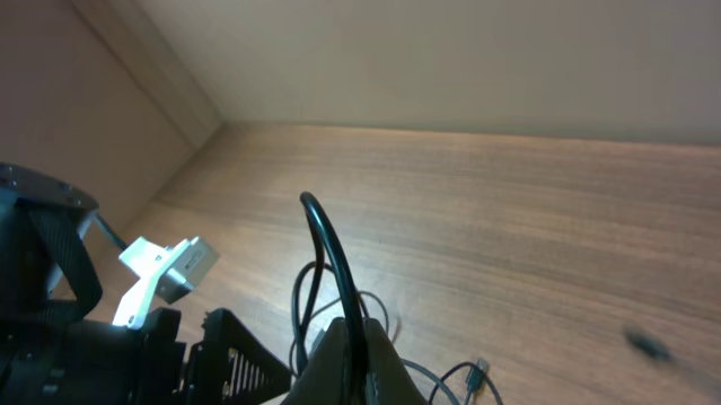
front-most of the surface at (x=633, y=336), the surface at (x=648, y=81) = The surface at (x=633, y=336).
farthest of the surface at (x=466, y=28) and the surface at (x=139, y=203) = The surface at (x=139, y=203).
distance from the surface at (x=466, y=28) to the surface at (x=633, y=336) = 40.0 centimeters.
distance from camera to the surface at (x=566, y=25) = 42.2 centimeters.
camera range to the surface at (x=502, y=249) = 45.3 centimeters.
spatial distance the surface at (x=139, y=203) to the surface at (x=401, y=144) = 61.0 centimeters.
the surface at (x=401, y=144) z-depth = 65.0 centimeters.
